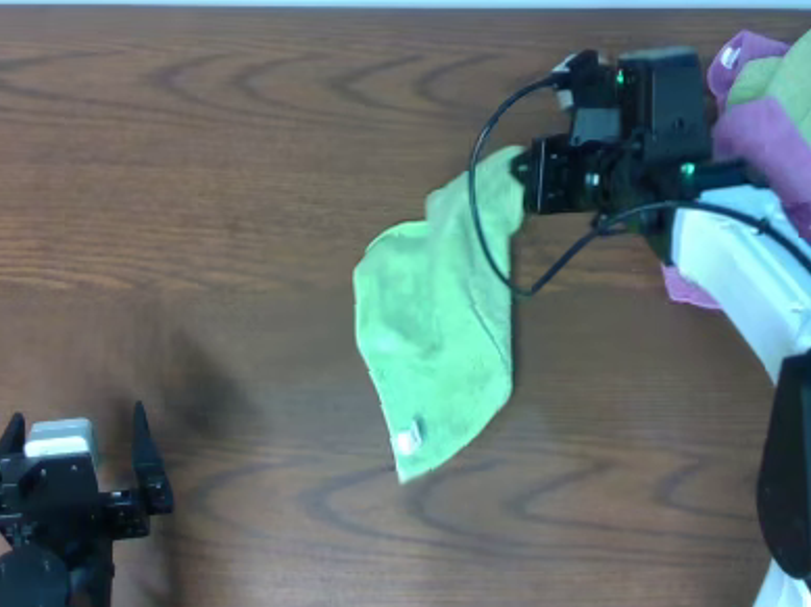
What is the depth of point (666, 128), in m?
0.687
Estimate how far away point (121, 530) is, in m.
0.722
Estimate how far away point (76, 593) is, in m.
0.592
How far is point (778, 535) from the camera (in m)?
0.524
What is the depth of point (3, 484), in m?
0.683
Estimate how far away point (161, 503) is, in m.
0.739
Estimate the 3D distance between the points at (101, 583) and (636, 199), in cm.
46.2
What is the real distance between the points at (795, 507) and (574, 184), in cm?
37.0
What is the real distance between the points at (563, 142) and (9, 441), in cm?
49.8
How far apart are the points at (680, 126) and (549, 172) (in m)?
0.128
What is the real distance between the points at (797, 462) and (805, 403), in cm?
3.6
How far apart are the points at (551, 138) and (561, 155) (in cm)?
1.8
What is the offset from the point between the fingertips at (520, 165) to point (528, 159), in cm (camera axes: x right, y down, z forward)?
0.5, -0.1, -2.4
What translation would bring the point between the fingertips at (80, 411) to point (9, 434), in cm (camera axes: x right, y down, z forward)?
-4.2, 1.5, -3.5
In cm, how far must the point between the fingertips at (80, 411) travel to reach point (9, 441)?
6.0
